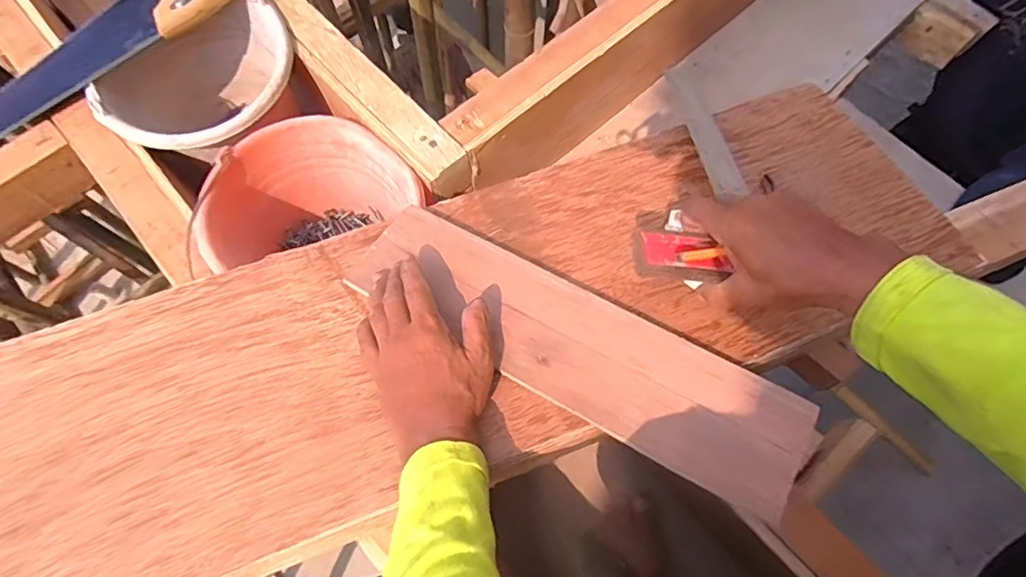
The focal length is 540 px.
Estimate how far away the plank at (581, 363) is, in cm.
47.0
